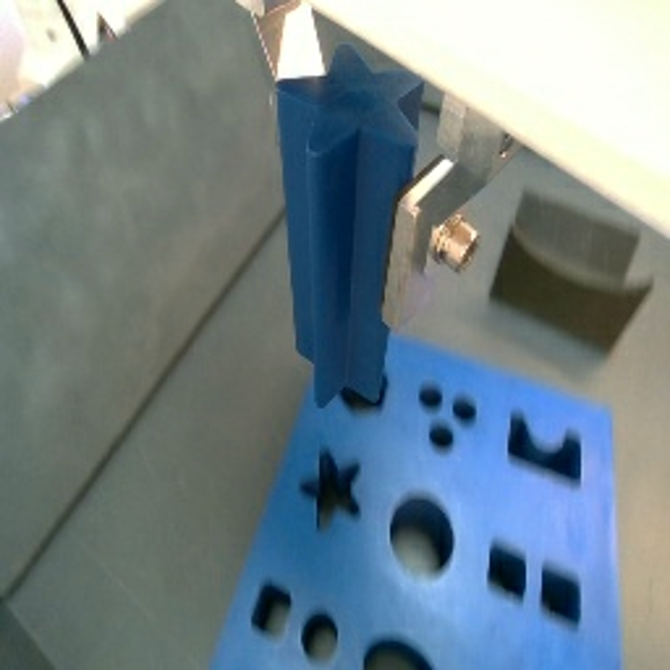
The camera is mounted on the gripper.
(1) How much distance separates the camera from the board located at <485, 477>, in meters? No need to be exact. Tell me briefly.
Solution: It's roughly 0.29 m from the lens.
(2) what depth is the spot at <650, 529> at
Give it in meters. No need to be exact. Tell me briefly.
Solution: Estimated at 0.32 m.
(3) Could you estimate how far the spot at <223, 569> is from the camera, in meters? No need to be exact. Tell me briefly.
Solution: 0.32 m.
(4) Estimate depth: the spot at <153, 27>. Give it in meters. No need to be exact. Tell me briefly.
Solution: Roughly 0.42 m from the viewpoint.
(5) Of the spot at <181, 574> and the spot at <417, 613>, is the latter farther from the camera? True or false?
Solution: False.
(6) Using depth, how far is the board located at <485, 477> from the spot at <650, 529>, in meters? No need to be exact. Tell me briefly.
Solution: Roughly 0.15 m in a straight line.
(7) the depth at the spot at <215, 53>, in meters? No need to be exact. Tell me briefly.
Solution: The depth is 0.46 m.
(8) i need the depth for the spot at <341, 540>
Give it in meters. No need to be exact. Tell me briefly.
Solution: It's 0.28 m away.
